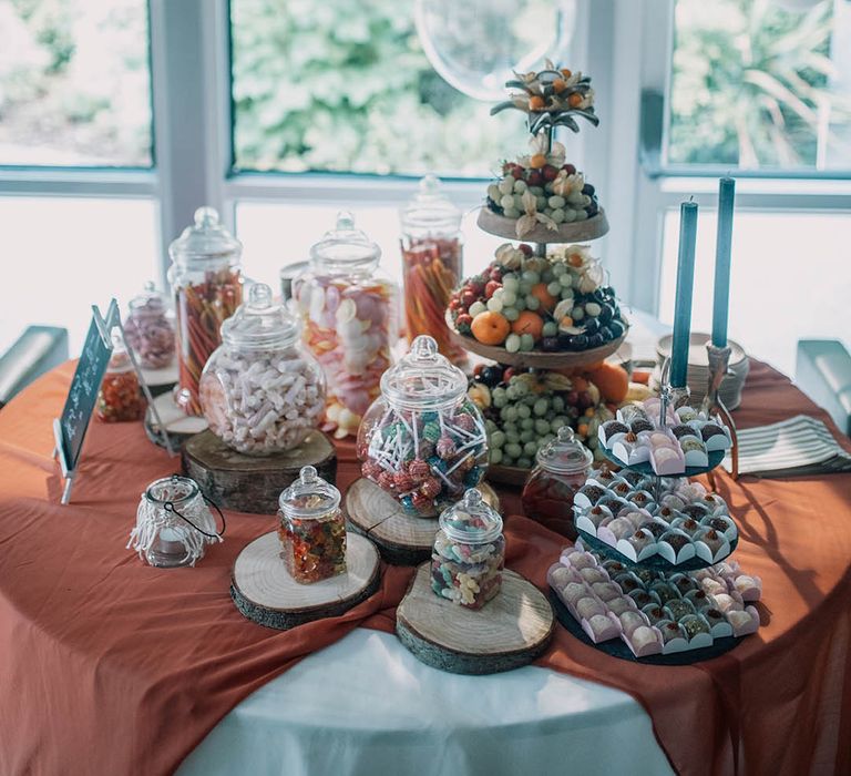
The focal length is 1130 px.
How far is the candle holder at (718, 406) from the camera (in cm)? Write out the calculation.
Edges: (708, 344), (716, 492)
Real size: about 26.6 cm
Size in pixels = sqrt((716 - 708)^2 + (492 - 344)^2) = 148 px
Depth = focal length * real size / size in pixels = 1130 * 26.6 / 148 = 203.1 cm
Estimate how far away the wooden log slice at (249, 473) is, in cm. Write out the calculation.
Edges: (182, 470), (336, 471)
Real size: about 27.0 cm
Size in pixels = sqrt((336 - 182)^2 + (471 - 470)^2) = 154 px
Depth = focal length * real size / size in pixels = 1130 * 27.0 / 154 = 198.1 cm
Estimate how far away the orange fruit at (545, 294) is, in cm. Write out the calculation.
Edges: (535, 284), (551, 309)
Real size: about 5.3 cm
Size in pixels = sqrt((551 - 535)^2 + (309 - 284)^2) = 30 px
Depth = focal length * real size / size in pixels = 1130 * 5.3 / 30 = 199.6 cm
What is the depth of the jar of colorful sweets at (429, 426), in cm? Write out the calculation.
Edges: (461, 371), (365, 478)
Real size: about 23.4 cm
Size in pixels = sqrt((461 - 365)^2 + (478 - 371)^2) = 144 px
Depth = focal length * real size / size in pixels = 1130 * 23.4 / 144 = 183.6 cm
